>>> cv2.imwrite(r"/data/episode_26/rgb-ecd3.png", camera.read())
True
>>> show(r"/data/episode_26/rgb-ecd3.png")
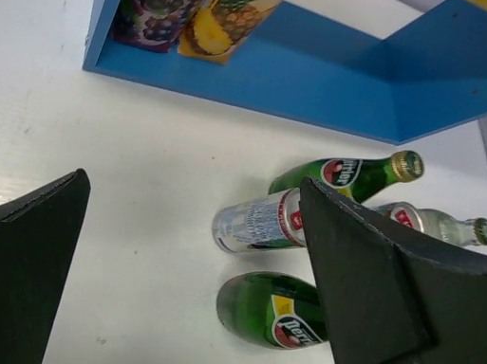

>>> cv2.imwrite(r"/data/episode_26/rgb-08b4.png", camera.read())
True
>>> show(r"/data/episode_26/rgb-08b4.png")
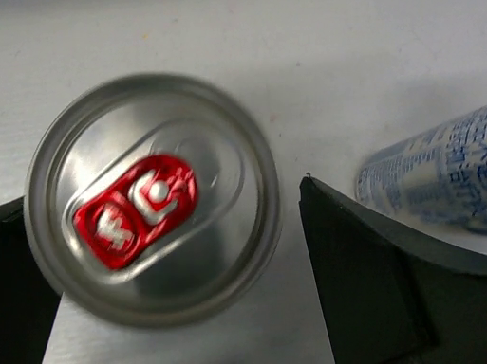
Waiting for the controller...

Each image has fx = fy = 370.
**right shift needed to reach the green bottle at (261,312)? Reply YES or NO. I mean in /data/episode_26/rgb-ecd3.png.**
YES.

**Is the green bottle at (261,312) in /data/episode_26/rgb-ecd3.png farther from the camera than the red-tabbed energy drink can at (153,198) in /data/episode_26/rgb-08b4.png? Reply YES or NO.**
YES.

